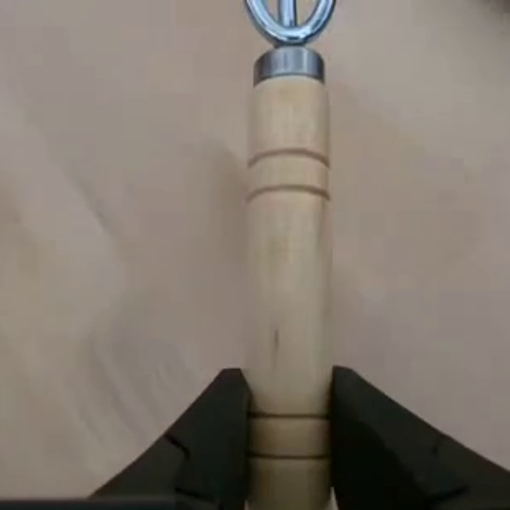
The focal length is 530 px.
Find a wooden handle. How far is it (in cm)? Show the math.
Position in the image: (287, 354)
Edge pixels: (254, 322), (328, 322)
Apparent size = 328 − 254 = 74 px
Physical size ≈ 1.4 cm
Depth = focal length × physical size ÷ apparent size = 530 × 1.4 ÷ 74 = 10.0 cm
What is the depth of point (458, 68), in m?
0.18
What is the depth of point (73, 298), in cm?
16.8
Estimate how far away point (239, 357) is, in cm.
15.7
